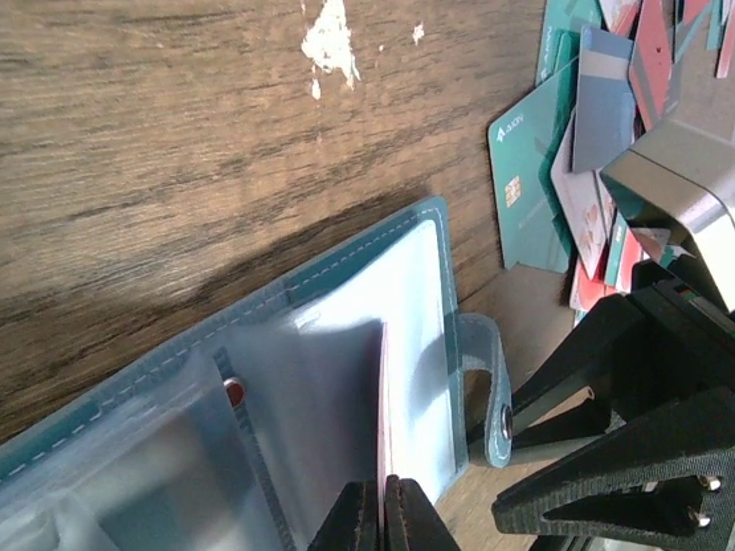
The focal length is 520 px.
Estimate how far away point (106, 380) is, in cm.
8.4
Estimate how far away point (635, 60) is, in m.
0.24
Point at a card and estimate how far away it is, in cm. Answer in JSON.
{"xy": [525, 138], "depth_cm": 18.0}
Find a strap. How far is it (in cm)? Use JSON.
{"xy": [481, 343], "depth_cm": 15.5}
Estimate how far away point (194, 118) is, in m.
0.09
